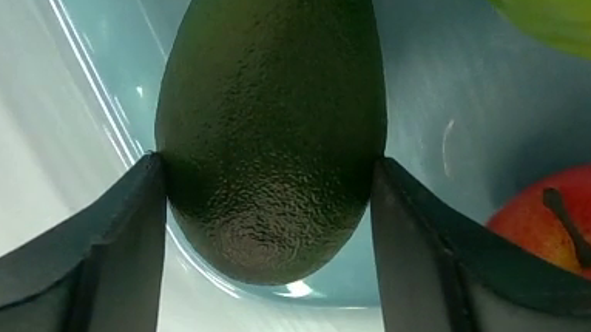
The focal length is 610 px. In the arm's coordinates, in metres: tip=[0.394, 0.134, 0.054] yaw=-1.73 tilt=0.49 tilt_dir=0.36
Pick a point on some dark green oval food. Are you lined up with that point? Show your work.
Dark green oval food: pixel (273, 119)
Where the gripper would land: (270, 170)
Error right in the image ≈ 0.006 m
Error up in the image ≈ 0.022 m
Image right, in the arm's axes = (cos(yaw), sin(yaw)) = (cos(-1.73), sin(-1.73)) = (-0.159, -0.987)
Image up, in the arm's axes = (-sin(yaw), cos(yaw)) = (0.987, -0.159)
Move = error right × image right + error up × image up = 0.006 × (-0.159, -0.987) + 0.022 × (0.987, -0.159) = (0.021, -0.009) m
New position = tip + move = (0.394, 0.134) + (0.021, -0.009) = (0.415, 0.125) m
Length of the move = √(0.021² + (-0.009)²) = 0.023 m
Lined up (within 0.02 m)? 0.023 ≥ 0.02, so no
